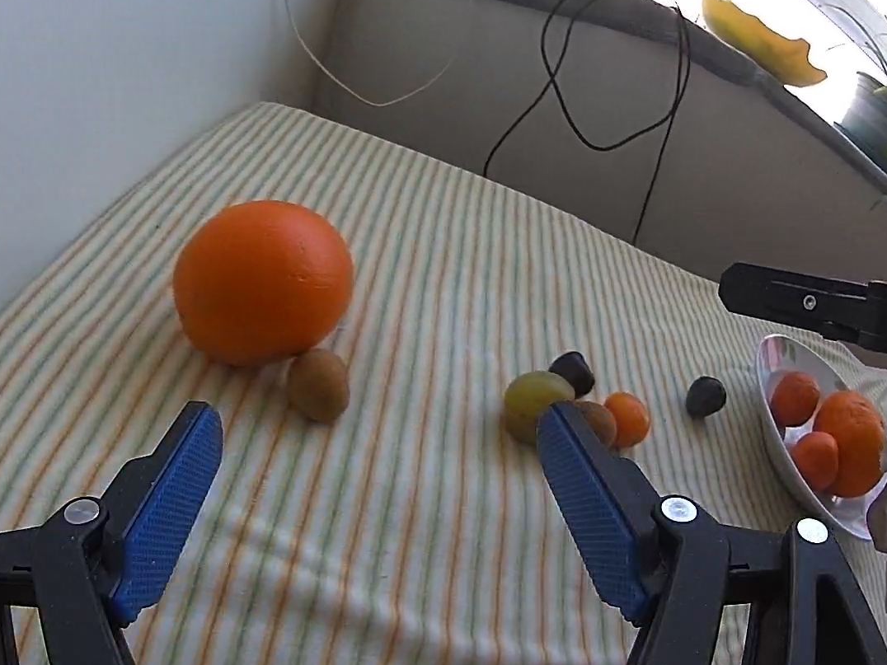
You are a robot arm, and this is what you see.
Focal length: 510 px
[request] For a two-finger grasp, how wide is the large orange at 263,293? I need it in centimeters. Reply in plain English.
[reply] The real width of the large orange at 263,293 is roughly 7.3 centimeters.
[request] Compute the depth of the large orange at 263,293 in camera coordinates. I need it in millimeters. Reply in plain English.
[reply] Measured from the camera, the large orange at 263,293 is 177 millimeters away.
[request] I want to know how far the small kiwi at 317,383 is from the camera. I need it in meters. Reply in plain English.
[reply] Along the camera's viewing axis, the small kiwi at 317,383 is 0.186 meters out.
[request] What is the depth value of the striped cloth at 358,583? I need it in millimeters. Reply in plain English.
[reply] The striped cloth at 358,583 appears at a camera distance of 146 millimeters.
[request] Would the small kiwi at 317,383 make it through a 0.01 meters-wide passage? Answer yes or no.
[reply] No.
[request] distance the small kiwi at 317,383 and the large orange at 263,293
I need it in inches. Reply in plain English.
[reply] A straight line from the small kiwi at 317,383 to the large orange at 263,293 would be 1.6 inches long.
